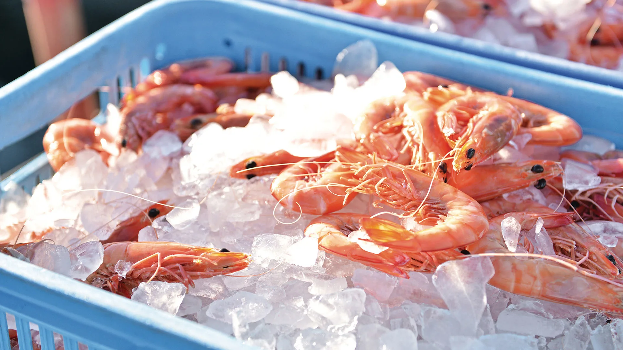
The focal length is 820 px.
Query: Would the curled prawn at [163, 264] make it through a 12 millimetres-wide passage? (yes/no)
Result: no
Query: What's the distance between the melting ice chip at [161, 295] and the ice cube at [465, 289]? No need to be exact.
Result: A string stretched from the melting ice chip at [161, 295] to the ice cube at [465, 289] would measure 155 millimetres.
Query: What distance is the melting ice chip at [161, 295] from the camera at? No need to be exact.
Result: From the viewpoint of this photo, the melting ice chip at [161, 295] is 420 millimetres away.
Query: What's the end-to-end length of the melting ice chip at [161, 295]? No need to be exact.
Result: Taking its longest dimension, the melting ice chip at [161, 295] measures about 26 millimetres.
